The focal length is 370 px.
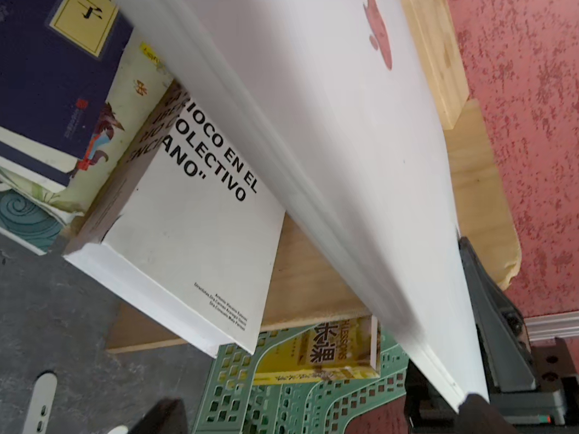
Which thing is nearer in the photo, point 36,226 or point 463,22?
point 36,226

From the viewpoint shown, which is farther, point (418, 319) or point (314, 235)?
point (418, 319)

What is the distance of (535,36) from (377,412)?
77.8 centimetres

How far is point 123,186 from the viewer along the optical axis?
0.274 m

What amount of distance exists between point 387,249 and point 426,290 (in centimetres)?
4.0

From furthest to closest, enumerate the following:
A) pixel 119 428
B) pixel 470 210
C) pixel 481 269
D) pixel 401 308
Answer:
pixel 119 428, pixel 470 210, pixel 481 269, pixel 401 308

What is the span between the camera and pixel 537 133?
449mm

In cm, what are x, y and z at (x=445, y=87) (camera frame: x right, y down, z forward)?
(15.0, -11.6, 33.5)

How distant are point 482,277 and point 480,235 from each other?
0.307 ft

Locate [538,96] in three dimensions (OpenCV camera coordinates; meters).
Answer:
(0.302, -0.136, 0.415)

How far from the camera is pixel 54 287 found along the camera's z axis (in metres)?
0.456

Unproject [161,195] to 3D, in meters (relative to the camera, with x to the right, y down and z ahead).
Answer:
(-0.092, -0.015, 0.279)

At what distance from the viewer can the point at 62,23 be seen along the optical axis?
25.5 cm

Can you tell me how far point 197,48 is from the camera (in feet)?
0.170

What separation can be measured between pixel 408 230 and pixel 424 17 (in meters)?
0.238

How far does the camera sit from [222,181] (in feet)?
1.116

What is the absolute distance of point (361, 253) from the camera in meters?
0.085

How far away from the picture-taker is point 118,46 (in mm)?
286

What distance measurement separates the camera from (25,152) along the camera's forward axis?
0.220 m

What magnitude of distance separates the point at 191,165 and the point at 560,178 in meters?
0.501

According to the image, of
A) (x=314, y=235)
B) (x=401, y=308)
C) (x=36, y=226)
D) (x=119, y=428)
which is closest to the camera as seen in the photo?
(x=314, y=235)

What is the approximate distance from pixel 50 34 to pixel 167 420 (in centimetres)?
25.3

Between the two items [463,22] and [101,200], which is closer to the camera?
[101,200]
